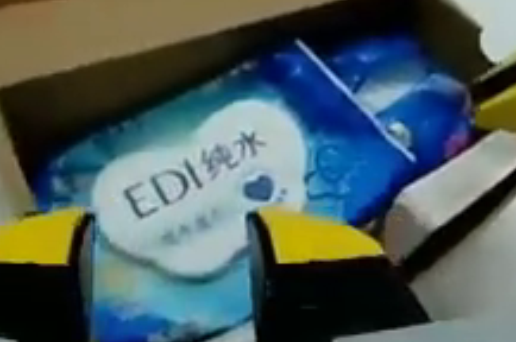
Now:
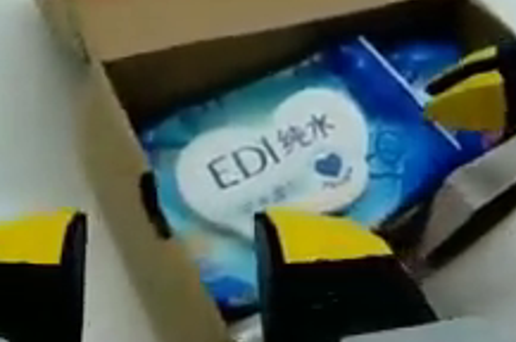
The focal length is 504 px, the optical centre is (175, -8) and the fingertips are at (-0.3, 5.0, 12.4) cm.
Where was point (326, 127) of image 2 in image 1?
[257, 144]
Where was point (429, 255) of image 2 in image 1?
[399, 268]
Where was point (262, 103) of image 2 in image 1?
[186, 120]
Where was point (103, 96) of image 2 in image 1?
out of view
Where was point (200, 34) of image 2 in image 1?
[106, 50]
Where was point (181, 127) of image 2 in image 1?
[96, 150]
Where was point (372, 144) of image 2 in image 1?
[312, 161]
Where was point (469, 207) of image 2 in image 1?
[424, 227]
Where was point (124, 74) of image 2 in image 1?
[21, 101]
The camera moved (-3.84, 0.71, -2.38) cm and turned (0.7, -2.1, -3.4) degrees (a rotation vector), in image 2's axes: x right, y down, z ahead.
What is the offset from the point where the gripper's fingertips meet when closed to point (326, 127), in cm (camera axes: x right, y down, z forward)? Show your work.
Same point in image 1: (257, 144)
Lens distortion: too large to triangulate
Depth ≈ 26.4 cm
Right of the camera ≈ 8.4 cm
Down from the camera ≈ 7.5 cm
From the fingertips = (right, down, depth) - fingertips = (8.4, 7.5, 26.4) - (-0.3, 5.0, 12.4) = (8.7, 2.5, 14.0) cm
Between the fingers? no
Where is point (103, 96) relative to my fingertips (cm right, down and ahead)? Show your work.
Same point in image 1: out of view, so can't triangulate
Depth ≈ 21.6 cm
Right of the camera = (x - centre x) × depth / focal length = (103 - 175) × 21.6 / 504 = -3.1 cm
Down from the camera = (y - centre y) × depth / focal length = (96 - (-8)) × 21.6 / 504 = 4.5 cm
From the fingertips = (right, down, depth) - fingertips = (-3.1, 4.5, 21.6) - (-0.3, 5.0, 12.4) = (-2.8, -0.5, 9.2) cm
Between the fingers? no
